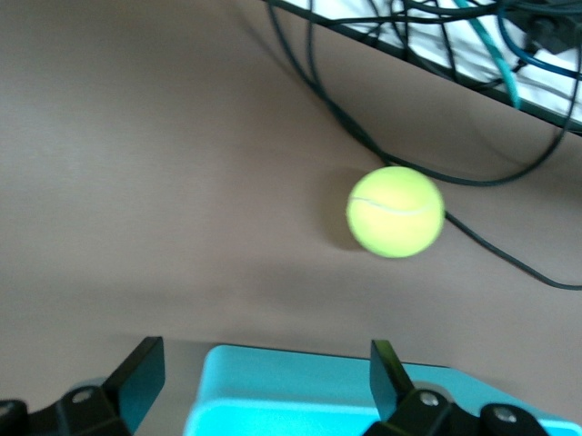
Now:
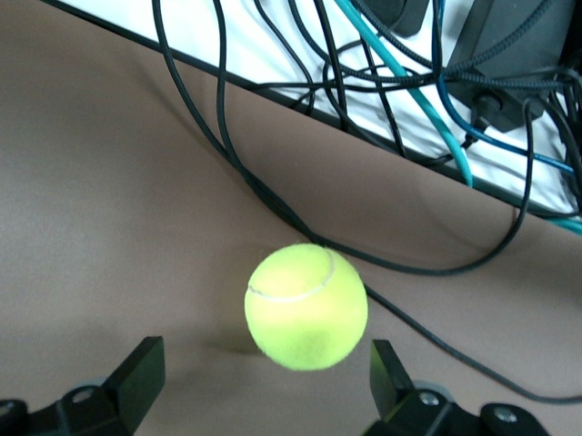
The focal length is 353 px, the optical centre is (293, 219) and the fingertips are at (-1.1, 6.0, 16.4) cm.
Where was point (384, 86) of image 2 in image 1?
[445, 17]
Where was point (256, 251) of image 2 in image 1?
[339, 166]
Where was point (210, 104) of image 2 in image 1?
[297, 42]
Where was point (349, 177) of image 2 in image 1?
[411, 103]
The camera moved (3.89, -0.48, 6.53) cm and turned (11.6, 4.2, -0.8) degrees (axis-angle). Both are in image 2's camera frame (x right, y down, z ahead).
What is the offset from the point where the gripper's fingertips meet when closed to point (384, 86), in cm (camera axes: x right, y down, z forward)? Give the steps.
In image 1: (445, 17)
Lens distortion: small, but there's too little parallax to triangulate reliably
Depth: about 26.2 cm
Right of the camera = (x - centre x) * depth / focal length = (384 - 293) * 26.2 / 353 = 6.8 cm
Down from the camera = (y - centre y) * depth / focal length = (86 - 219) * 26.2 / 353 = -9.9 cm
From the fingertips = (right, down, depth) - fingertips = (6.8, -9.9, 26.2) - (-1.1, 6.0, 16.4) = (7.9, -15.9, 9.8) cm
Would closing now pinch that exact spot? no
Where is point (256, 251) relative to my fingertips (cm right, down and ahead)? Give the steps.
In image 1: (339, 166)
Lens distortion: small
Without the rotation = (339, 166) rotated by (-11.6, -4.2, 0.8) degrees = (313, 238)
Parallax in x = 313 - 256 = 57 px
Pixels from centre = 313 - 293 = 20 px
Depth = (focal length * move right - pixels from centre * move ahead) / parallax = (353 * 3.89 - 20 * 6.53) / 57 = (1373.17 - 130.6) / 57 = 1242.57 / 57 = 21.8 cm
Right of the camera = (x - centre x) * depth / focal length = (256 - 293) * 21.8 / 353 = -2.3 cm
Down from the camera = (y - centre y) * depth / focal length = (251 - 219) * 21.8 / 353 = 2.0 cm
From the fingertips = (right, down, depth) - fingertips = (-2.3, 2.0, 21.8) - (-1.1, 6.0, 16.4) = (-1.2, -4.0, 5.4) cm
Would closing now pinch that exact spot? no
